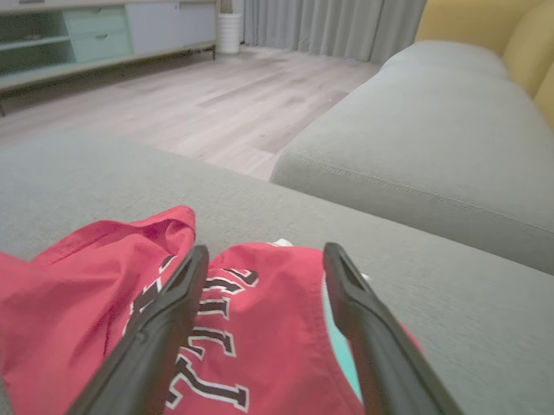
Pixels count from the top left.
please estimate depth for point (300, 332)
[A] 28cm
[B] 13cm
B
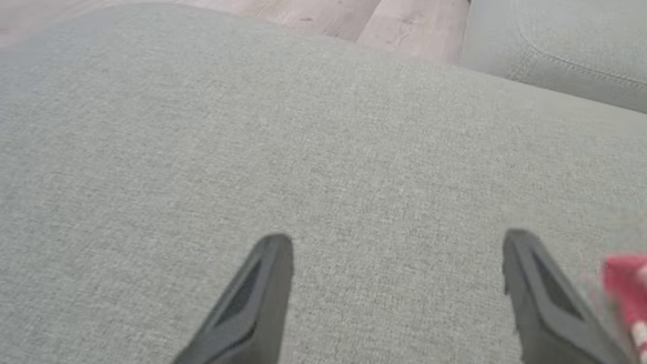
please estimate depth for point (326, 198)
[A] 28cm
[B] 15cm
A
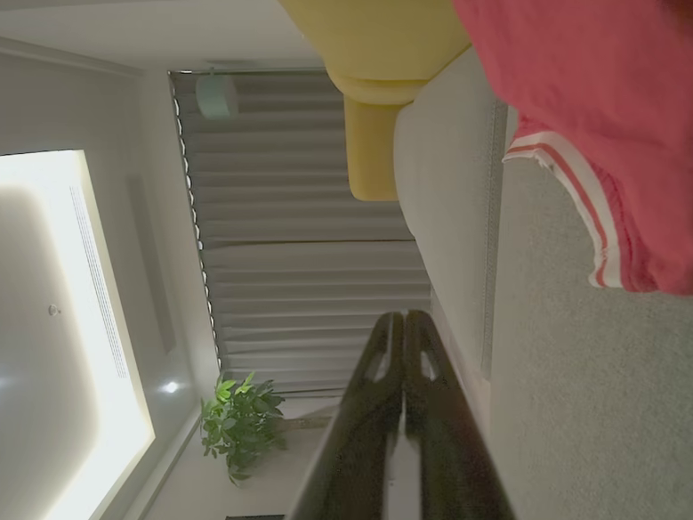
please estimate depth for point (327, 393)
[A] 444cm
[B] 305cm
A
